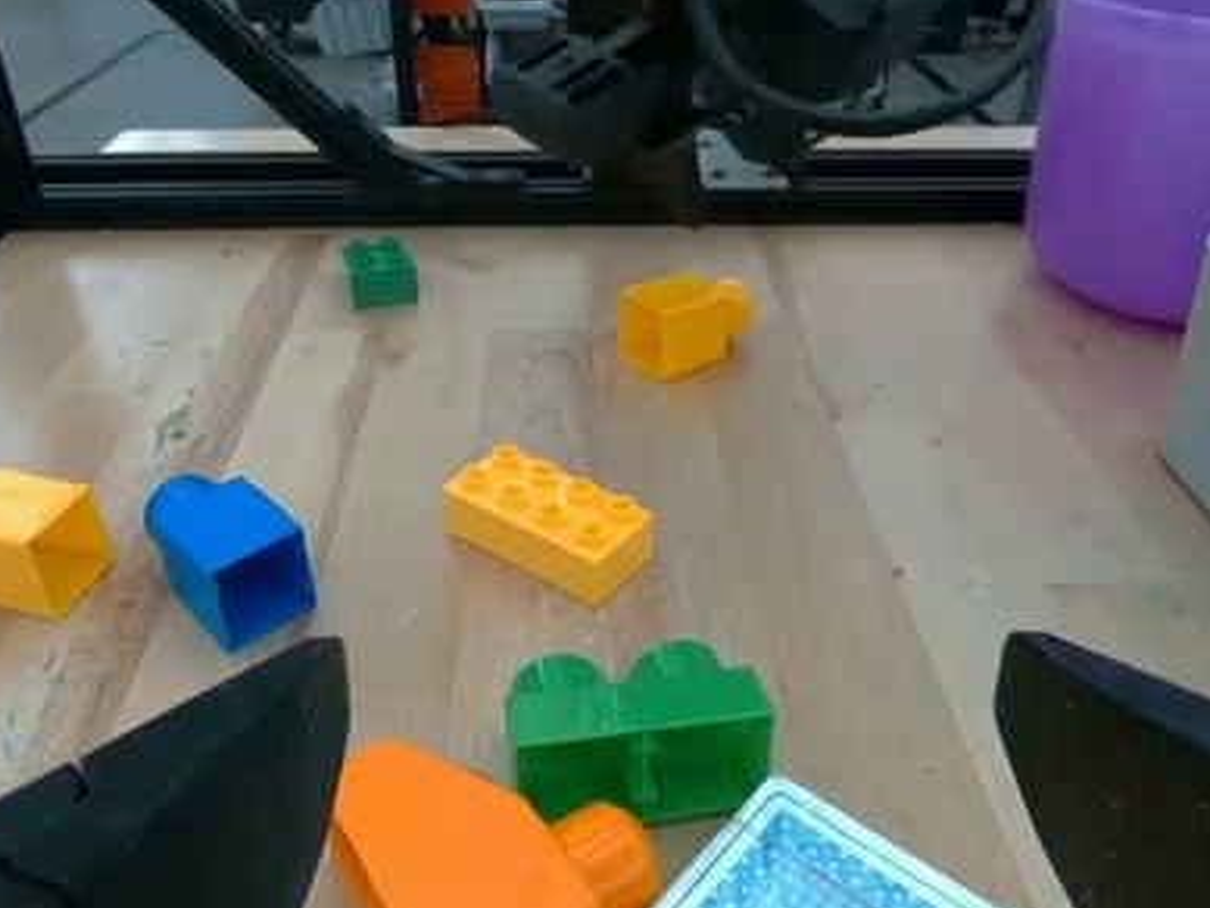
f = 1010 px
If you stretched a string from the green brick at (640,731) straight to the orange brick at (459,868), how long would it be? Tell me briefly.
They're about 0.054 m apart.
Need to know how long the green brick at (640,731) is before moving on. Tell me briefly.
Roughly 0.063 m at its longest.
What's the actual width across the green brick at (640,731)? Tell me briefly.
Just about 0.039 m.
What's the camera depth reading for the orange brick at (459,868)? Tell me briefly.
I'd say 0.208 m.
